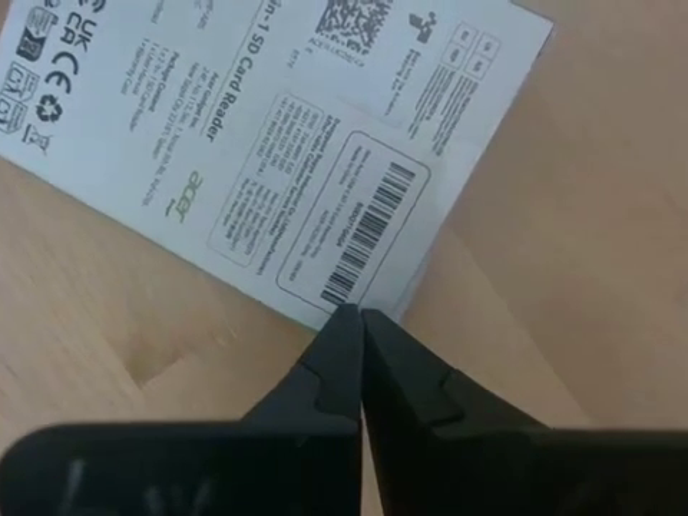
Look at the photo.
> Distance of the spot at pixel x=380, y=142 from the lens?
0.099 m
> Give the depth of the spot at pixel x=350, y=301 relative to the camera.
0.104 m
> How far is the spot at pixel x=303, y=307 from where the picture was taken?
0.105 m
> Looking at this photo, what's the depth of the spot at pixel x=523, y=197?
0.114 m
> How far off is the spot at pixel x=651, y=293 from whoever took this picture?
0.112 m
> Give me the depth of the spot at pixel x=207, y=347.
0.119 m
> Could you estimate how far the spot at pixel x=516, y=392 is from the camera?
0.115 m
